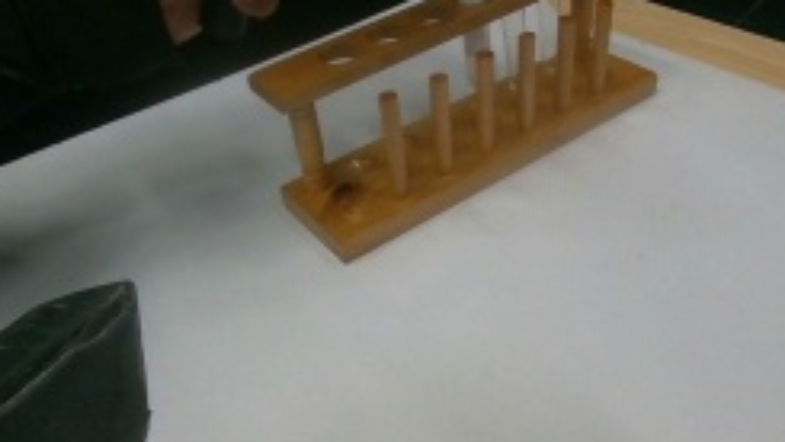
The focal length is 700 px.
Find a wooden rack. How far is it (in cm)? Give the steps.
Position in the image: (363, 196)
Endpoints: (301, 166), (608, 35)
Size in the image = √((608 − 301)² + (166 − 35)²) = 334 px
Actual size ≈ 19.3 cm
Depth = focal length × actual size / size in the image = 700 × 19.3 / 334 = 40.4 cm
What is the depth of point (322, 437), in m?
0.284
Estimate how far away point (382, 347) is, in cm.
31.6
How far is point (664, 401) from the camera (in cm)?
27.7
